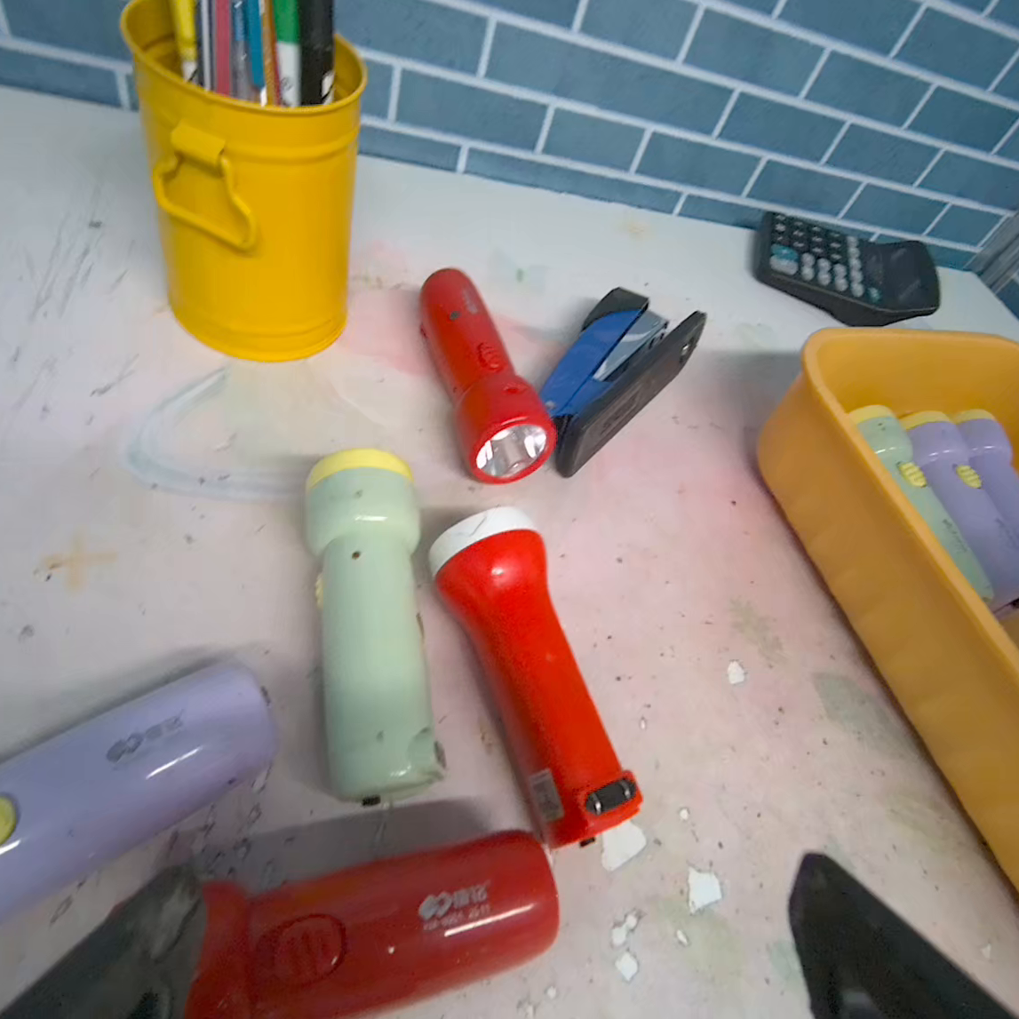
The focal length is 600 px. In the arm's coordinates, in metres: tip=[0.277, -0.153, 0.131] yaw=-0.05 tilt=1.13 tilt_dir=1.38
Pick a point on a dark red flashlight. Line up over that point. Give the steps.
Dark red flashlight: pixel (383, 927)
Spot straight below the gripper: (401, 921)
Gap right in the image ≈ -0.005 m
Gap up in the image ≈ -0.001 m
Image right, in the arm's axes = (cos(yaw), sin(yaw)) = (cos(-0.05), sin(-0.05)) = (0.999, -0.050)
Image up, in the arm's axes = (-sin(yaw), cos(yaw)) = (0.050, 0.999)
Move = gap right · image right + gap up · image up = -0.005 · (0.999, -0.050) + (-0.001) · (0.050, 0.999) = (-0.005, -0.001) m
Target = tip + move = (0.277, -0.153) + (-0.005, -0.001) = (0.272, -0.154) m
Distance to move = √((-0.005)² + (-0.001)²) = 0.005 m
Lined up to begin with (within 0.02 m)? 0.005 < 0.02, so yes
